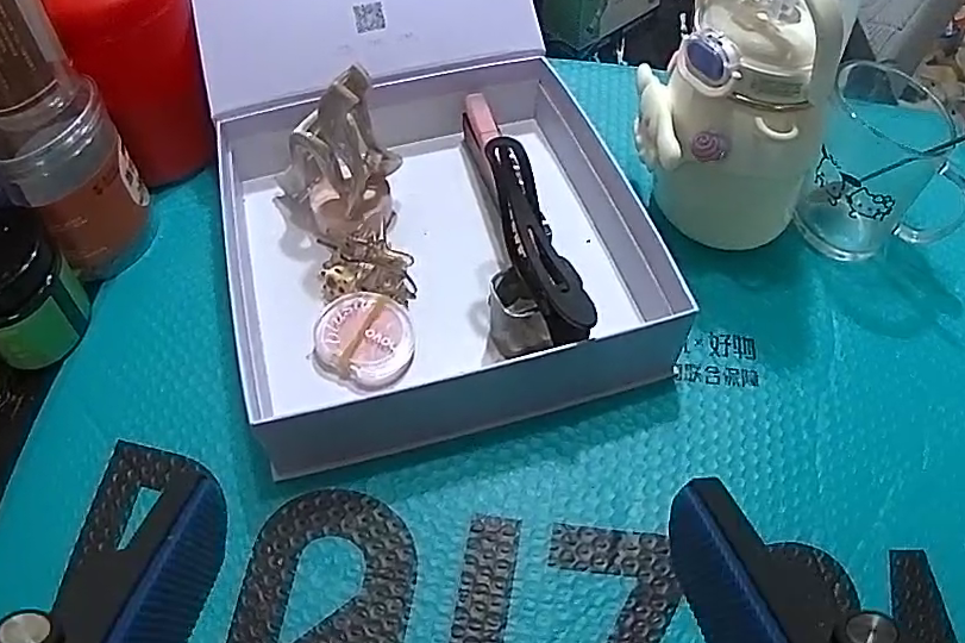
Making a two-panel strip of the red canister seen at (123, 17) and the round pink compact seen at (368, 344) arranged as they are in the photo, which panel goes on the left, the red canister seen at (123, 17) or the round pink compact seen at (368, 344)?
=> the red canister
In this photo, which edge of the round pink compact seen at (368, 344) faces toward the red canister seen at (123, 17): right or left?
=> left
